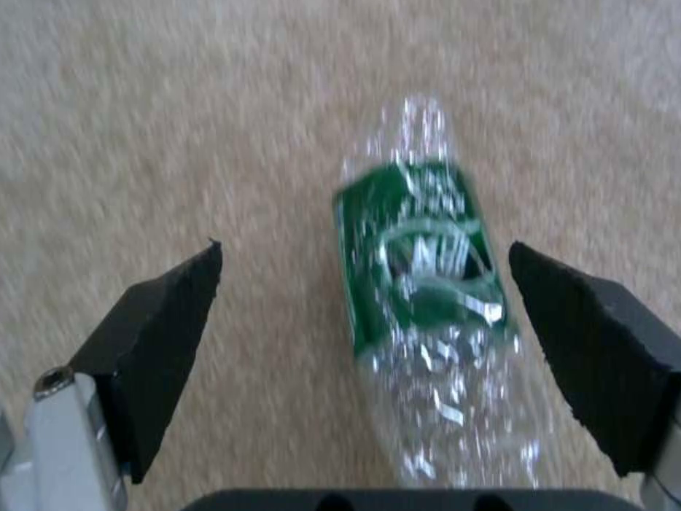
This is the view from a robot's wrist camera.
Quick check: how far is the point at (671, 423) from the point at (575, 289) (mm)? 30
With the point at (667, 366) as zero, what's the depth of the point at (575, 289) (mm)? 23
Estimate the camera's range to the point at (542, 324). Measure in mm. 107
